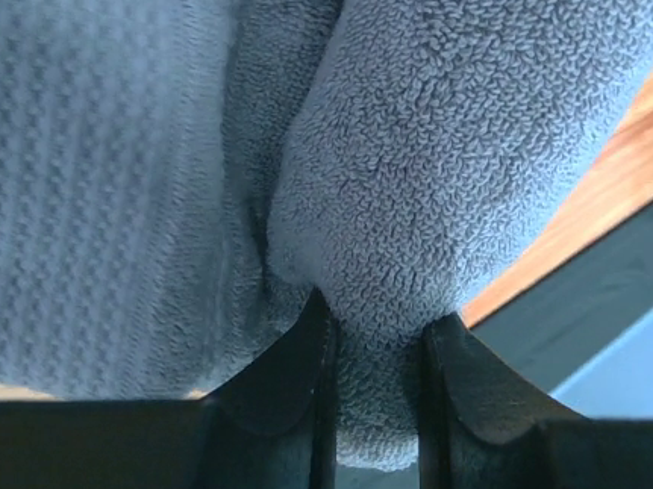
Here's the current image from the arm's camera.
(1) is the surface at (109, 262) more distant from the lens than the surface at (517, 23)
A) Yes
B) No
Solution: A
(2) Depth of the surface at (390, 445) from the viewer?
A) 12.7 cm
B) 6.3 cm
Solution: A
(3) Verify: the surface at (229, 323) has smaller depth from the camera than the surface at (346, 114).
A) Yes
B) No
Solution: B
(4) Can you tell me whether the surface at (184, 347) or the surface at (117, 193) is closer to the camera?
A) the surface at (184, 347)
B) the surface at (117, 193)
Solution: B
